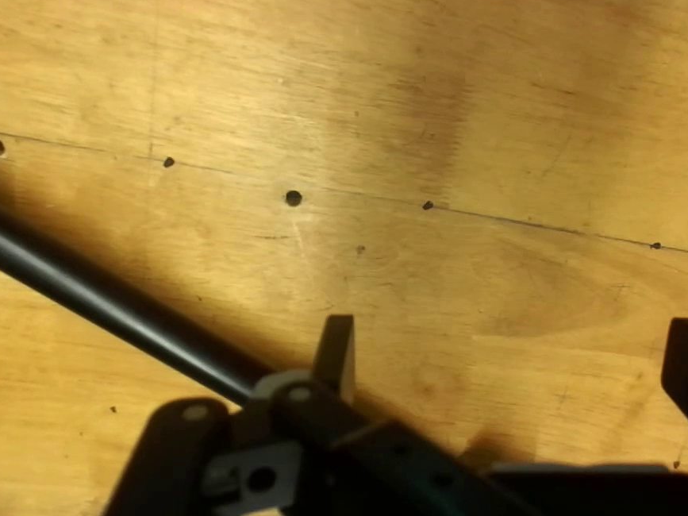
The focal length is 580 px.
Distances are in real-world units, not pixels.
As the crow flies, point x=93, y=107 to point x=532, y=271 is 26 centimetres.
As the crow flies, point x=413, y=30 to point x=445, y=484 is 27 centimetres.
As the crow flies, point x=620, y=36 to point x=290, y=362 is 27 centimetres.
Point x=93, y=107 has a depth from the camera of 33 centimetres.
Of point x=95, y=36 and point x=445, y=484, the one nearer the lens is point x=445, y=484.
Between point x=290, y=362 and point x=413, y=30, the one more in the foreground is point x=413, y=30.
